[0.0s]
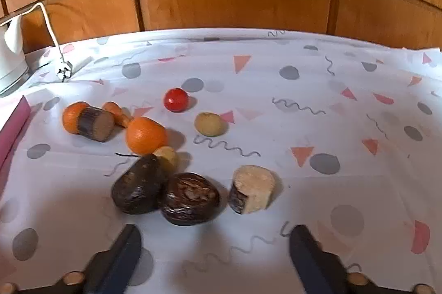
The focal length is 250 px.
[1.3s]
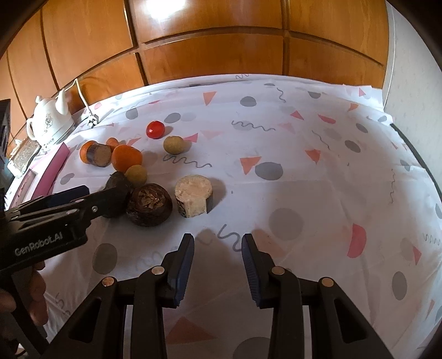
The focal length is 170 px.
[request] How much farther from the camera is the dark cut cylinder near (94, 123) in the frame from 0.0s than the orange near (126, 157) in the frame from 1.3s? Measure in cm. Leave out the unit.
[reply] 5.7
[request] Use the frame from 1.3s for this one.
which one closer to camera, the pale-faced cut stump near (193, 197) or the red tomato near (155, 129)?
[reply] pale-faced cut stump
